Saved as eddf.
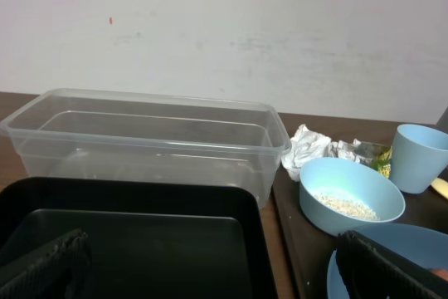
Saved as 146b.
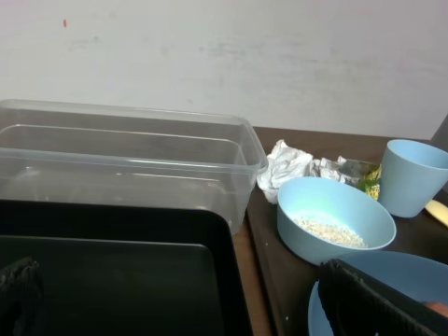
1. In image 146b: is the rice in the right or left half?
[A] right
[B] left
[A]
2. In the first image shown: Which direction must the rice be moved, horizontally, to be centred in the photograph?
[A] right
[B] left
[B]
